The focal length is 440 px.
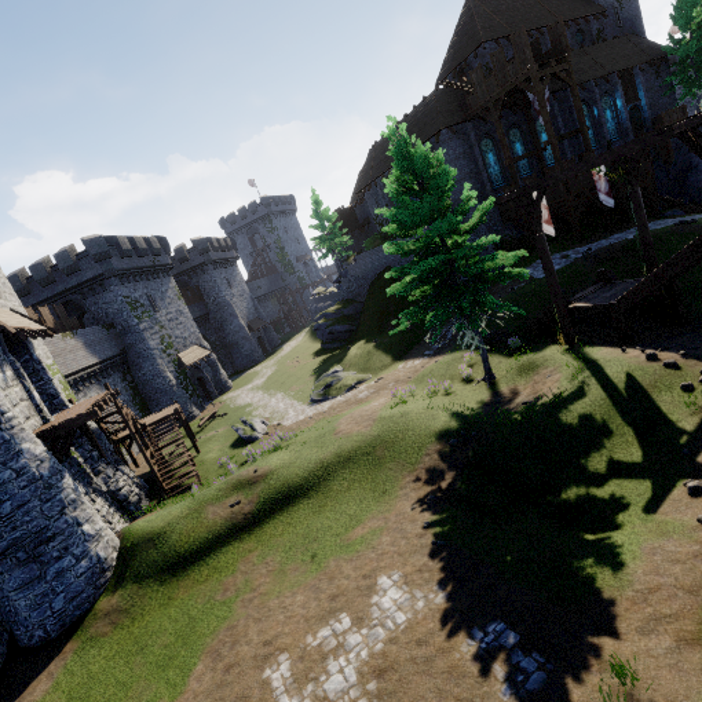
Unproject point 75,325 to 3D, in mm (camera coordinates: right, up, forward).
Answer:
(-20306, 1845, 32707)

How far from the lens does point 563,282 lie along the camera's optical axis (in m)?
24.5

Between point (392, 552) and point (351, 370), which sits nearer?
point (392, 552)

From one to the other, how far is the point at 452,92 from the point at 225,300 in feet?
117

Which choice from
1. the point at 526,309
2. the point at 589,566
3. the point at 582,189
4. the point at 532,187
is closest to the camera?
the point at 589,566

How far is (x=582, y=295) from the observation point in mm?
19588

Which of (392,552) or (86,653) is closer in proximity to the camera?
(392,552)

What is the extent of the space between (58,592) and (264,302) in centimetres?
6221

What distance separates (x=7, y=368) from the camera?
16.3 m

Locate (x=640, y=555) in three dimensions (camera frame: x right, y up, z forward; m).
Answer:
(5.49, -3.87, 8.17)

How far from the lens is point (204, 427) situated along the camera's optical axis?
116ft

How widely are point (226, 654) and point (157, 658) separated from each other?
8.61ft

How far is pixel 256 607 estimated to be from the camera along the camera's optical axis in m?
11.9

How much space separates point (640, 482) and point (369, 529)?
737 cm

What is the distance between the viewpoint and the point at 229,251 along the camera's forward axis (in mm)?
62887

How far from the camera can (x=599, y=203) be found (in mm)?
29635

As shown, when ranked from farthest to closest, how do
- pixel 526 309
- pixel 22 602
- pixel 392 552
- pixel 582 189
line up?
pixel 582 189
pixel 526 309
pixel 22 602
pixel 392 552

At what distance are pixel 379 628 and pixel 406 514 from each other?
4.13 metres

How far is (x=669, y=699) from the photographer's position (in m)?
5.78

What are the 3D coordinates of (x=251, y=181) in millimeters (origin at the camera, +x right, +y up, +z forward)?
(-17754, 30239, 79651)

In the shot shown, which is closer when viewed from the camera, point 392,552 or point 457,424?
point 392,552

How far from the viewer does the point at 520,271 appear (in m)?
17.5

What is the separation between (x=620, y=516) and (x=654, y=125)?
44958 mm
